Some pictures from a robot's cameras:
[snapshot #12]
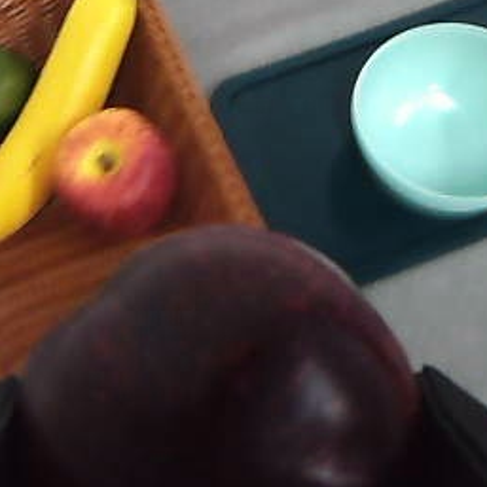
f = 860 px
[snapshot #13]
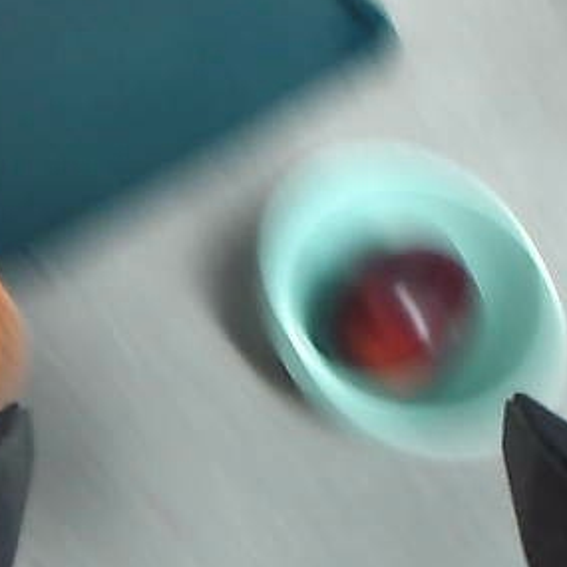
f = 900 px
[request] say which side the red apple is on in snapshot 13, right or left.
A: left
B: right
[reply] B
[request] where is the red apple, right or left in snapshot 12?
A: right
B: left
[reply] B
